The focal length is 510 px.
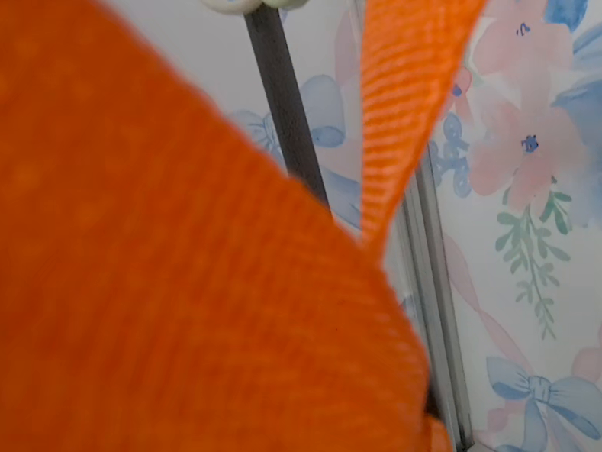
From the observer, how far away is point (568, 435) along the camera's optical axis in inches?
18.26

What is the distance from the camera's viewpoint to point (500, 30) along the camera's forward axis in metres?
0.409

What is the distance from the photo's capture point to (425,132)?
0.092m

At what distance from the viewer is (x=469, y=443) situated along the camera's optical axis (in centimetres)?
59.5

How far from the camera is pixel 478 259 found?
50.4 cm

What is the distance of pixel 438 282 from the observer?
1.801 feet

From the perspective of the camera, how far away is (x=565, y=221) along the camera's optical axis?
1.328 feet

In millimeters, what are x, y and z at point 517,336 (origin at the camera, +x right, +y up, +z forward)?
(222, -105, 488)

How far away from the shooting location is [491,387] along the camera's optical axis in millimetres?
544

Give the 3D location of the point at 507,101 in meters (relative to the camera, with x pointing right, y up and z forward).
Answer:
(0.176, 0.098, 0.422)

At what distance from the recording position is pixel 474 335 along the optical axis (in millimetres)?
543
